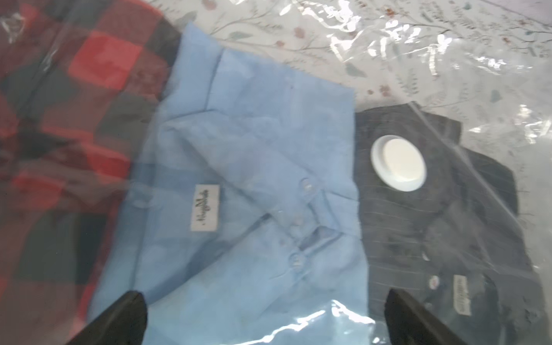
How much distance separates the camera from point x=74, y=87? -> That's 7.2 inches.
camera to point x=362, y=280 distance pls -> Its depth is about 8.3 inches.
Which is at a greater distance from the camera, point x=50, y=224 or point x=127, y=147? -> point x=127, y=147
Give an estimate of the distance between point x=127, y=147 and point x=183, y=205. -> approx 2.2 inches
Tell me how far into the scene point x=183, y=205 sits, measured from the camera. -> 7.5 inches or so.
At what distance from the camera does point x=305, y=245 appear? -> I'd say 8.1 inches.
